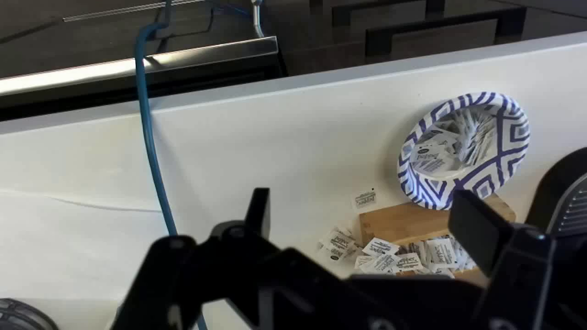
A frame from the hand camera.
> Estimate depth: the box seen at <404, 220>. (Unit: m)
0.427
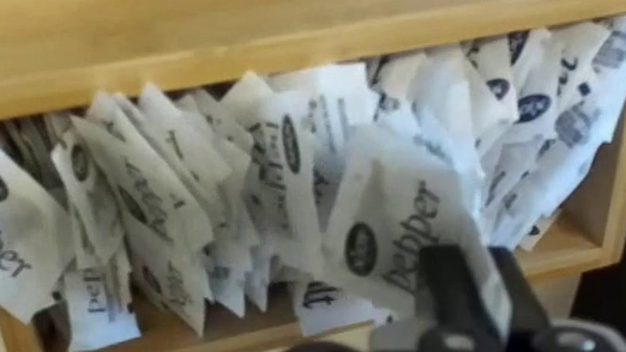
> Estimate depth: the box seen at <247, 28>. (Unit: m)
0.199
